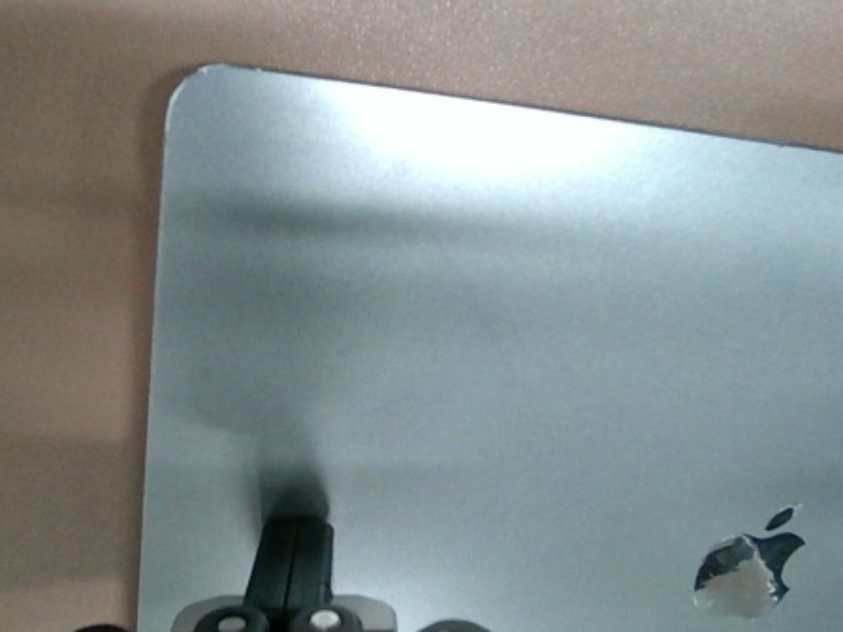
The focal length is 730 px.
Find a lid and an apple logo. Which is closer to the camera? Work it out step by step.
Lid: pixel (546, 339), depth ≈ 16.1 cm
Apple logo: pixel (749, 568), depth ≈ 20.2 cm
Depths: 16.1 < 20.2
Answer: lid
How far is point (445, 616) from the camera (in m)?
0.186
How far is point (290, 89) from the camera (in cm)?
13.1
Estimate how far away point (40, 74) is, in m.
0.125
